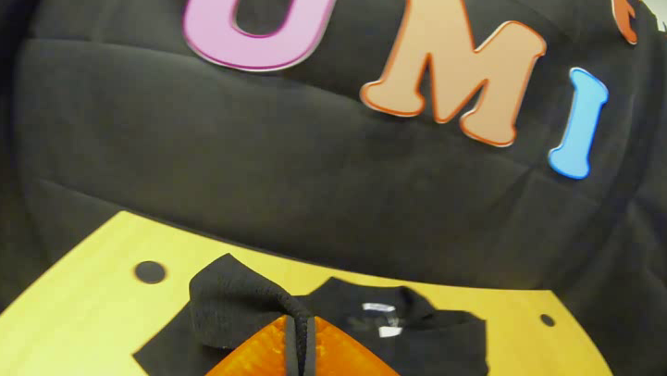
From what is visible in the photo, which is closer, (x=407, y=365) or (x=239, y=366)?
(x=239, y=366)

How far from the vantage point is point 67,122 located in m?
0.407

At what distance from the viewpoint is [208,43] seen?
1.373ft

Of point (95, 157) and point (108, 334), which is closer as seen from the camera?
point (108, 334)

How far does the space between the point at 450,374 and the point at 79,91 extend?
86.1cm

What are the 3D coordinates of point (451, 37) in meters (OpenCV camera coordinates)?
(0.214, -0.292, 0.418)

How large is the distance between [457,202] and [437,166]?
9.7 cm

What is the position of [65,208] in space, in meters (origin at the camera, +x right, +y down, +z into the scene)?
(-0.623, 0.064, 0.468)

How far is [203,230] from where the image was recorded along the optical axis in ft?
1.754

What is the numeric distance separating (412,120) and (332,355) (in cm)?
45.1

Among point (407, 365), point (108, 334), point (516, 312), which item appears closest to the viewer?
point (108, 334)

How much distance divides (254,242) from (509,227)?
54.8cm

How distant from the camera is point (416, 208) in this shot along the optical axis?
53.2 centimetres

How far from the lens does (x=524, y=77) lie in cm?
45.1

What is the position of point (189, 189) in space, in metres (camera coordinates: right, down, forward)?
(-0.269, 0.005, 0.500)

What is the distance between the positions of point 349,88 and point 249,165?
0.228 metres

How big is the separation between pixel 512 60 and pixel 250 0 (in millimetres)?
503

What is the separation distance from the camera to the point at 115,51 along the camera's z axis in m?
0.389

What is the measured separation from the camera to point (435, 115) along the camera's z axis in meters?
0.476

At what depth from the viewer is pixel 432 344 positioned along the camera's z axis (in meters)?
0.364

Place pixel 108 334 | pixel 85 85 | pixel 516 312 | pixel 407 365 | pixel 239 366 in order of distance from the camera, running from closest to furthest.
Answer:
pixel 239 366
pixel 108 334
pixel 407 365
pixel 85 85
pixel 516 312

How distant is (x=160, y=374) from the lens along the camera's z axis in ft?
0.640

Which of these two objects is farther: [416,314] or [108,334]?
[416,314]
